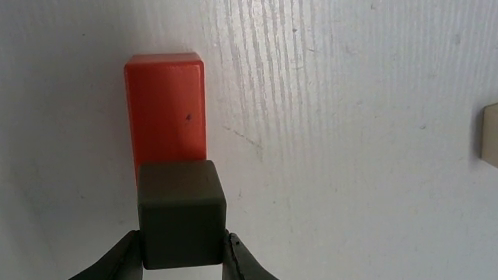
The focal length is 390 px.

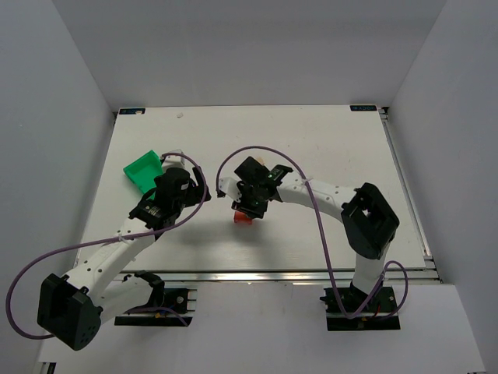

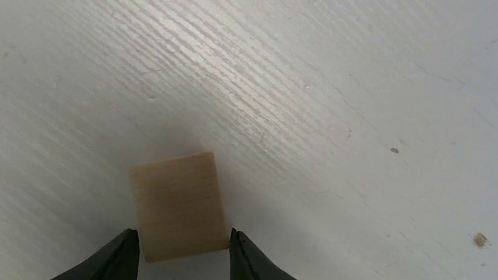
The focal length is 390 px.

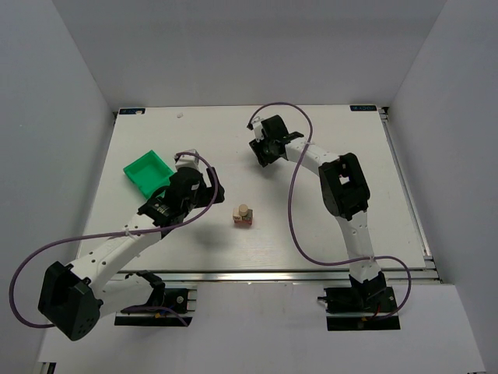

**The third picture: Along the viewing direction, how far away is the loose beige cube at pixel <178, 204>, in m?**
About 0.146 meters from the camera.

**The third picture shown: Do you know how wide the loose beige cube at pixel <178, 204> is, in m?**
Roughly 0.032 meters.

